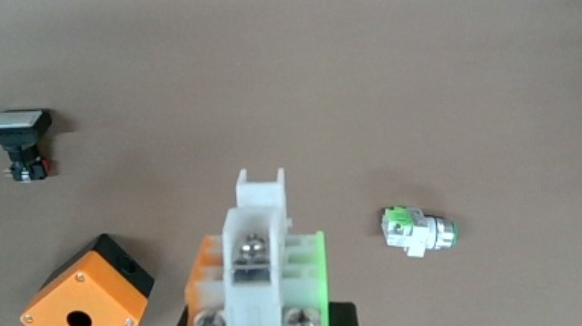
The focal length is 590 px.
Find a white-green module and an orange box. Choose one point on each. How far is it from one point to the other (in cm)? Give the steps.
White-green module: at (419, 232), depth ≈ 51.4 cm
Orange box: at (86, 299), depth ≈ 49.7 cm
Offset in the image plane ≈ 29.0 cm
Depth offset = 51.4 - 49.7 = 1.7 cm
Total distance = √(offset in the image plane² + depth offset²) = √(29.0² + 1.7²) = 29.0 cm
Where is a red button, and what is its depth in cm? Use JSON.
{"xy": [20, 137], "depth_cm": 48.3}
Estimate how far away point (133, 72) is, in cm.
50.0
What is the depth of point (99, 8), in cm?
48.2
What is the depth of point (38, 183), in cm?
53.2
